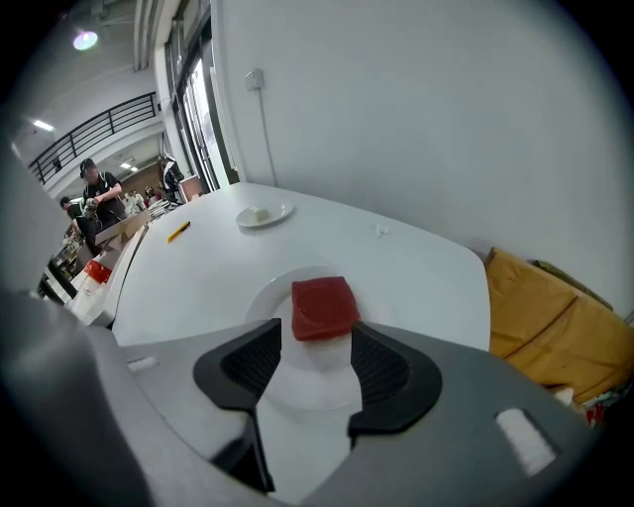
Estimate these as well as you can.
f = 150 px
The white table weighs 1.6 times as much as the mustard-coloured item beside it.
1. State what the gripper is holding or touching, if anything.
The gripper's jaws are open and don't appear to be holding anything.
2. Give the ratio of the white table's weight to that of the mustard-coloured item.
1.6
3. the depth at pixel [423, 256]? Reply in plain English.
7.8 inches, roughly.
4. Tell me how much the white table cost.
Can't tell from the photo.
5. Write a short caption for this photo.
Open gripper above a white table
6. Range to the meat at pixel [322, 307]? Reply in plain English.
5.3 inches from the camera.
